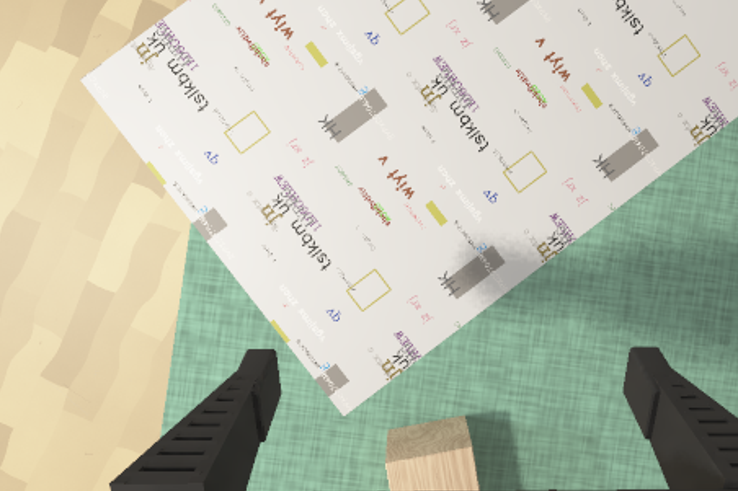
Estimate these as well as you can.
Compute the lateral displacement of the block at (431, 457) from the center of the fingertips. In centimeters, please.
=> 0.6 centimeters left
Is the spot at (629, 460) located on the left relative to the gripper in this image?
[A] Yes [B] No
=> [B]
How far forward of the tool tip is the sheet of paper at (444, 75), along the tool axis?
[A] 8.1 centimeters [B] 23.4 centimeters [C] 13.8 centimeters
=> [C]
